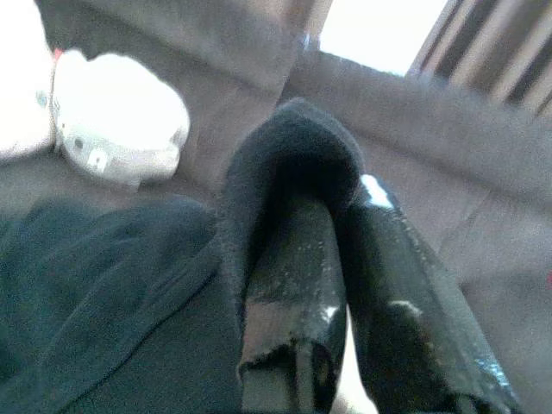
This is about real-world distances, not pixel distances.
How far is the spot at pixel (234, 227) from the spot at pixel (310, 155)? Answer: around 2.3 cm
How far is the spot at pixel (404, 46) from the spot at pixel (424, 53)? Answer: around 6.9 cm
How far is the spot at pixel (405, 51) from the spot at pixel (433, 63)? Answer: around 10.0 cm
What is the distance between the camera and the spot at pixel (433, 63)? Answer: around 115.1 cm
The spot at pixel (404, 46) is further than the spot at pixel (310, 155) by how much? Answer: around 106.9 cm
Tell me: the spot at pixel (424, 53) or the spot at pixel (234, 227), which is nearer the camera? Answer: the spot at pixel (234, 227)
